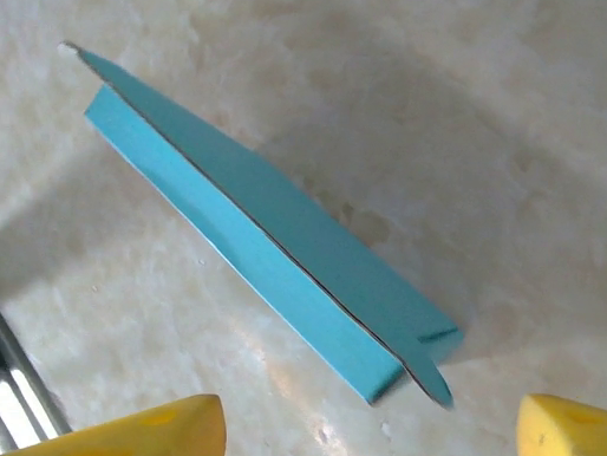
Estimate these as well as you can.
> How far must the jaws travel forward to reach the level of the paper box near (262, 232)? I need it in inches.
3.4 in
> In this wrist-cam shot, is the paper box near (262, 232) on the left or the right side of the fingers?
left
